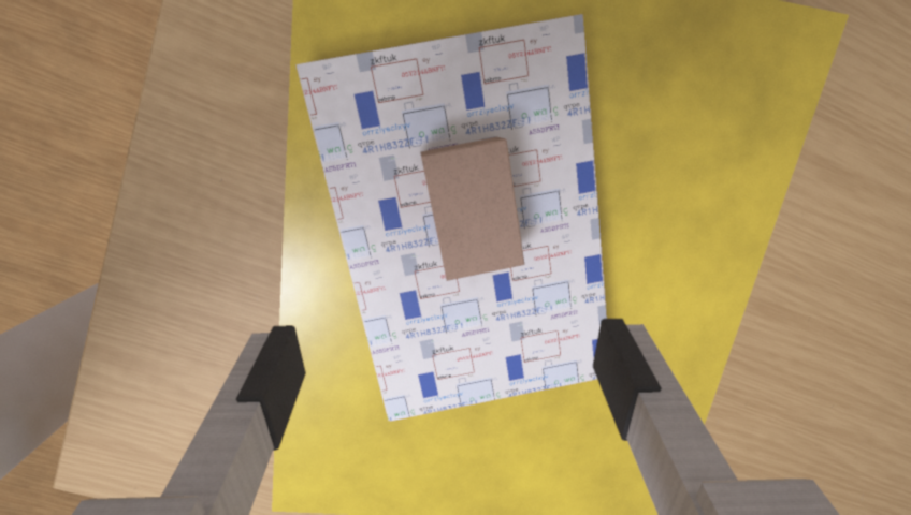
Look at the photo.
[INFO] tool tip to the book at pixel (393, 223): 14.8 centimeters
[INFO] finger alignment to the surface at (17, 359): 33.0 centimeters left and 15.2 centimeters down
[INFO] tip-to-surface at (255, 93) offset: 11.2 centimeters left, 4.1 centimeters up and 18.0 centimeters forward
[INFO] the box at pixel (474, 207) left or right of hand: Right
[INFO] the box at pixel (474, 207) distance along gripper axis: 11.9 centimeters
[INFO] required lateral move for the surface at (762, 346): Right
